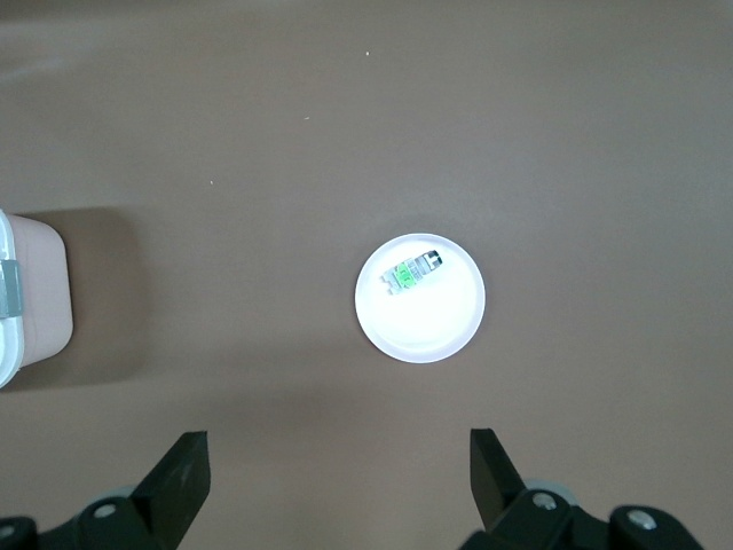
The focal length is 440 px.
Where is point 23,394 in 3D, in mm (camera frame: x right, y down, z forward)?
(-510, 174, 647)

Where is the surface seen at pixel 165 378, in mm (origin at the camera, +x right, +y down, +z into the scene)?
(-299, 150, 647)

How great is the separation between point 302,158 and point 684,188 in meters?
0.559

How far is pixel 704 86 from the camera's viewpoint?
640mm

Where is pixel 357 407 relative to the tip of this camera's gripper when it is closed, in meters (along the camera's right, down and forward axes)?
(-0.006, 0.131, 0.484)

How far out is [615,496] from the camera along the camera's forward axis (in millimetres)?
651

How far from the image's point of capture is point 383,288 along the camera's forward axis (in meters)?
0.641

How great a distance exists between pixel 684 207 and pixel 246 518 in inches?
31.09

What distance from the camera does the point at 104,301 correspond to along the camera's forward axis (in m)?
0.645

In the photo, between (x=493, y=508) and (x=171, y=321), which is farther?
(x=171, y=321)

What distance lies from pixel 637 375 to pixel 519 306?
8.01 inches

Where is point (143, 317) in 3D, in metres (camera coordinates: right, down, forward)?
(-0.330, 0.060, 0.646)

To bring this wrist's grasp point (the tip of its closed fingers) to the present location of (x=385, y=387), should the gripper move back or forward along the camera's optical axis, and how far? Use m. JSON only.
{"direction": "forward", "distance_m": 0.484}

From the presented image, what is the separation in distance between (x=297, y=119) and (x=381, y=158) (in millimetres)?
135

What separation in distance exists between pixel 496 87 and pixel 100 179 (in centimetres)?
59.3

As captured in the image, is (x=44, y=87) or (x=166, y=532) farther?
(x=44, y=87)

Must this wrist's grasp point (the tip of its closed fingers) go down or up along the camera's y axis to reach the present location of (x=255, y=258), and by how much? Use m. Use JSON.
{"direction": "up", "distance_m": 0.087}

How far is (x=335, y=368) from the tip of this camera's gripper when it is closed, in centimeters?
49.0

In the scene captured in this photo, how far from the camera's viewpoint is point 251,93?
2.099 ft

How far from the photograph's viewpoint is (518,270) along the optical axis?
0.645m

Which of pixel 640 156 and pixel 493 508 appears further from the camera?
pixel 640 156

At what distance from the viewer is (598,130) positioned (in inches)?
25.24

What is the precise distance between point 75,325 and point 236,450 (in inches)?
11.81

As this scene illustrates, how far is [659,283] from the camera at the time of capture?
64.5 centimetres

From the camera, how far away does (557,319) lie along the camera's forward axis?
0.646 meters
